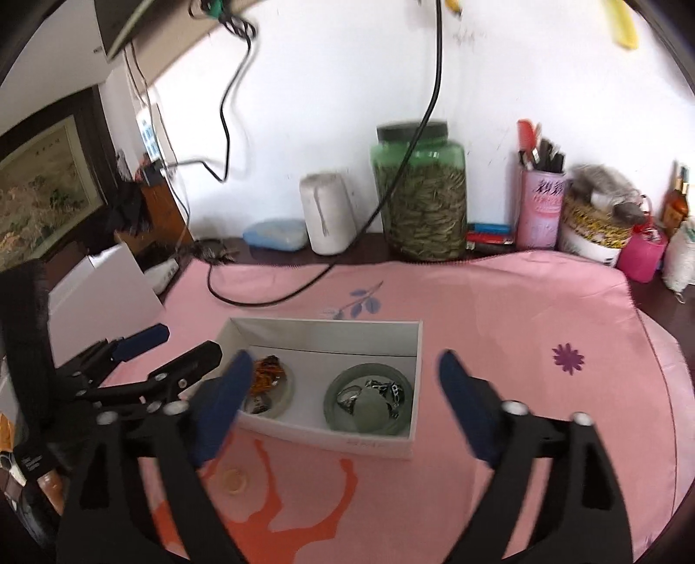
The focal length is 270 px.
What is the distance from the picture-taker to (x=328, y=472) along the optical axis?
0.519 ft

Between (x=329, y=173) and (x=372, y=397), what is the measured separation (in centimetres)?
30.8

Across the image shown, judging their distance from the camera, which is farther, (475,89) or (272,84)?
(272,84)

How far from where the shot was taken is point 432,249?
1.031ft

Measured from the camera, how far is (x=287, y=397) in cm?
21.6

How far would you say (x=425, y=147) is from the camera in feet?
0.82

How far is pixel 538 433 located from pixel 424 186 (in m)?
0.27

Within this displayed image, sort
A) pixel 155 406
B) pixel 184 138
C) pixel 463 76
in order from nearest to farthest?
pixel 155 406 → pixel 463 76 → pixel 184 138

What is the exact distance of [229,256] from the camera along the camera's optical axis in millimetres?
489

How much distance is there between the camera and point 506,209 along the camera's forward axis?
0.32 metres

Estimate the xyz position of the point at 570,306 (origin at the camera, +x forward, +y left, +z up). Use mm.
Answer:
(212, -242, -24)

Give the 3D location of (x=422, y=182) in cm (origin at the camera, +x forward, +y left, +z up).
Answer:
(26.8, -8.4, 11.0)

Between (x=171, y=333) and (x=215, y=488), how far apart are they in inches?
9.69

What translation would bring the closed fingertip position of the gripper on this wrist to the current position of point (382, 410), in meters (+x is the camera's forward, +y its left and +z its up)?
(0.046, -0.025, -0.054)

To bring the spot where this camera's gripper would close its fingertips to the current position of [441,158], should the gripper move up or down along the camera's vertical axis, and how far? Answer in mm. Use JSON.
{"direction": "up", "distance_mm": 171}

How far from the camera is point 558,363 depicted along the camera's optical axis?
6.78 inches

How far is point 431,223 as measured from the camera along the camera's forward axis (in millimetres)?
294

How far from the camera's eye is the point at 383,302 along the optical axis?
0.29 meters

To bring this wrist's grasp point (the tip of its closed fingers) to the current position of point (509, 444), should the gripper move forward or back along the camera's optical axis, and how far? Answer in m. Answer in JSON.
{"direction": "back", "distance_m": 0.077}

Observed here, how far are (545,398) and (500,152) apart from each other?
0.29 meters

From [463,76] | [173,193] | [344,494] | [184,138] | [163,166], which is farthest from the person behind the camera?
[173,193]

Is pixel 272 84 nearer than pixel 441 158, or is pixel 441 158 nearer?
pixel 441 158

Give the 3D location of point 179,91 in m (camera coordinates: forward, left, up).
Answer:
(0.356, 0.338, 0.394)

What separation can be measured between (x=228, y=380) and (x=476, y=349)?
20.4 centimetres

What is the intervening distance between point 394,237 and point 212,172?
35.4cm

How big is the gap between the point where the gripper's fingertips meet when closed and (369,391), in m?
0.07
